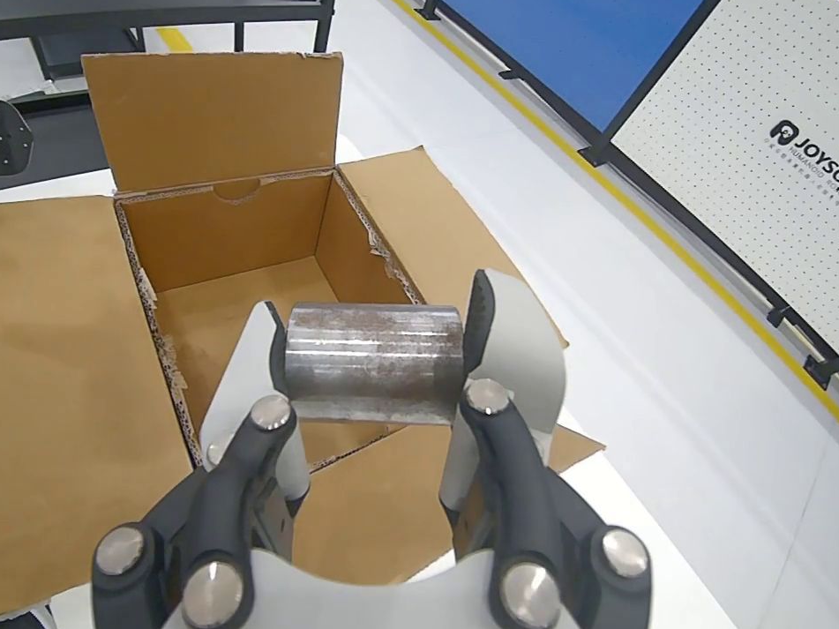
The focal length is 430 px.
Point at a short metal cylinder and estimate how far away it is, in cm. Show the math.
Pixel: (355, 362)
Opposite edges: (373, 421), (376, 304)
Size in pixels = √((376 − 373)² + (421 − 304)²) = 117 px
Actual size ≈ 3.1 cm
Distance = focal length × actual size ÷ size in pixels = 430 × 3.1 ÷ 117 = 11.4 cm
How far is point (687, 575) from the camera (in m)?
0.484
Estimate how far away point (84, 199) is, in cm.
36.2
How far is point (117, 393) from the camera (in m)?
0.283
